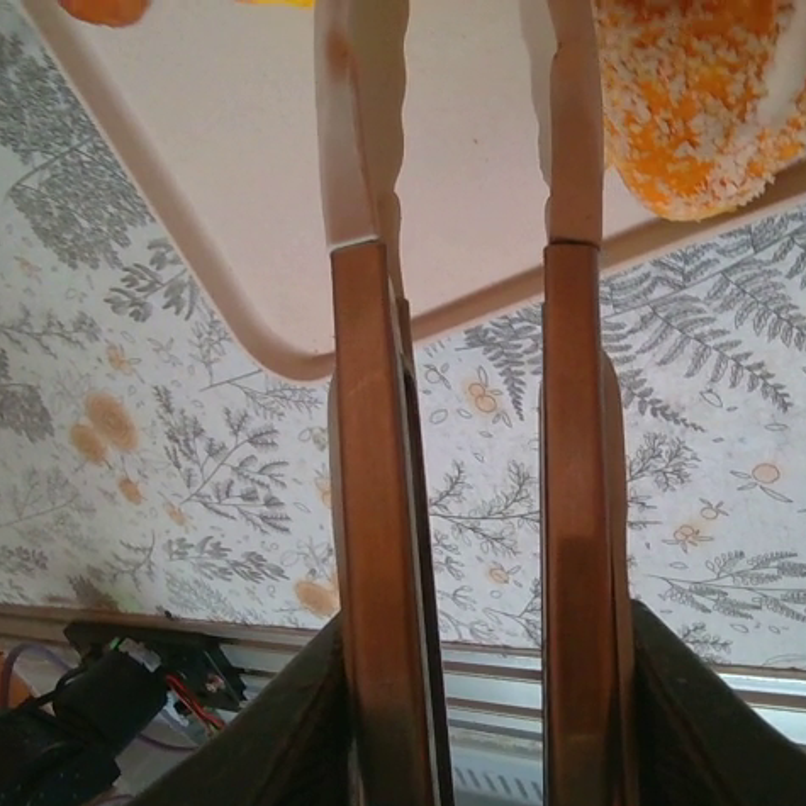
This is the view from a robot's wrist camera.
(1) Would you need to subtract from the crumb-coated orange roll at (722, 89)'s x-coordinate to reach the centre's x?
Solution: yes
(2) Cropping away the half of the image with the part of the tray at (197, 94), which half would be kept, left or right?
Solution: right
